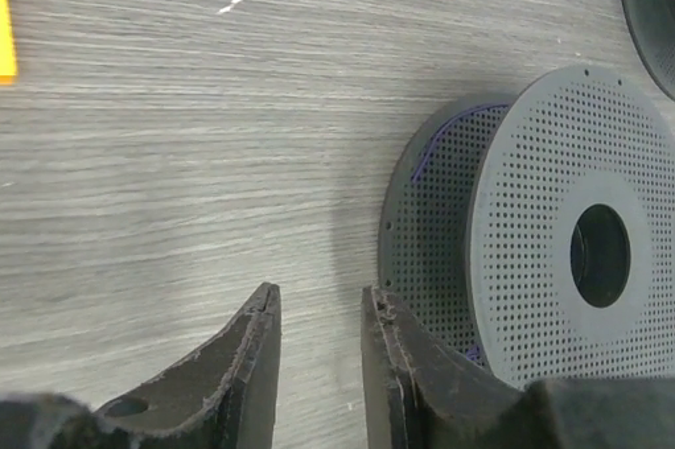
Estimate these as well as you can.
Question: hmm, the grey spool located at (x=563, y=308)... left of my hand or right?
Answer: right

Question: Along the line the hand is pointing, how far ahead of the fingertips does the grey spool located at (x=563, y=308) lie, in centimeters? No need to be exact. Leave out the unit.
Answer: 6

